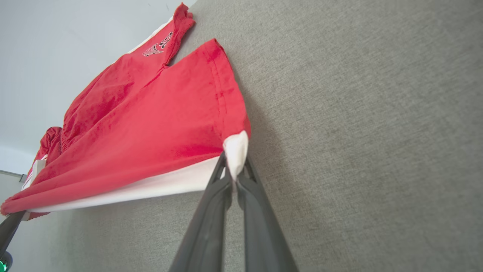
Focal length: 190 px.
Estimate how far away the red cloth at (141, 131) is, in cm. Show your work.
Real size: about 22.2 cm
Edges: (57, 203), (227, 59)
Size in the image = sqrt((227 - 57)^2 + (203 - 59)^2) = 223 px
Depth = focal length * real size / size in the image = 190 * 22.2 / 223 = 18.9 cm
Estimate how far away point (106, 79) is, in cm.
28.2
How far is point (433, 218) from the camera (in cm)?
8.0
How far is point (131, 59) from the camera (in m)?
0.269
